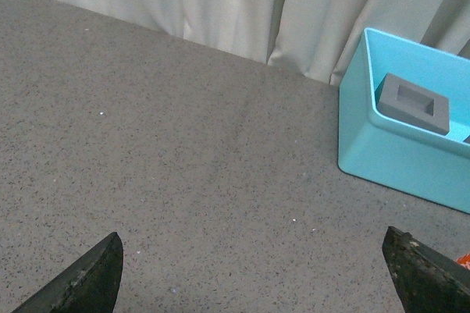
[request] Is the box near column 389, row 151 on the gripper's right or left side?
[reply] Easy: right.
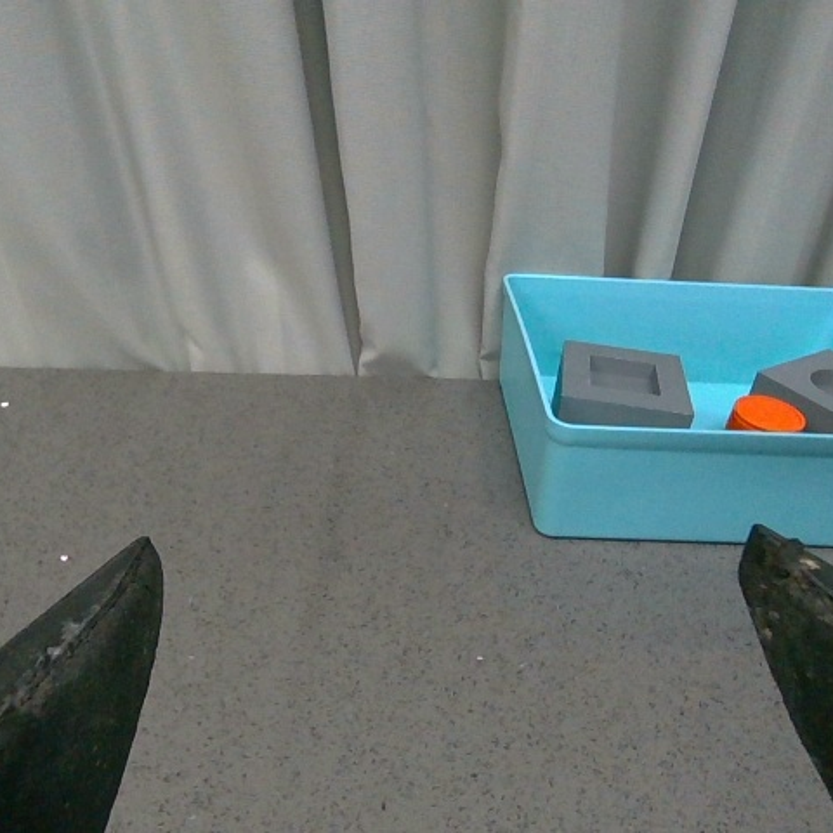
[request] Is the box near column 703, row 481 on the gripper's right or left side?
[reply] Easy: right.
